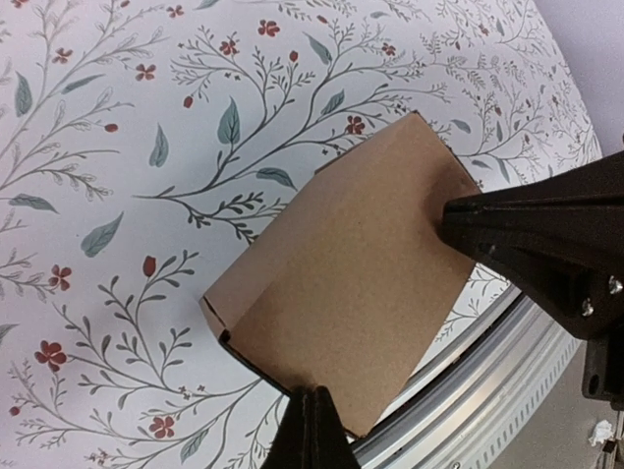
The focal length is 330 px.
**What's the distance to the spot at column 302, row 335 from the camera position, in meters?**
about 0.096 m

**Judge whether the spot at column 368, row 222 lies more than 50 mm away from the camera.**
yes

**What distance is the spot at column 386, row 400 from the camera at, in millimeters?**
about 102 mm

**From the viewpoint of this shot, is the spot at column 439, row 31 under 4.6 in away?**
no

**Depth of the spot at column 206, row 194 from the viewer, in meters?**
about 0.186 m

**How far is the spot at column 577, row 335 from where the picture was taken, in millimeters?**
about 99 mm

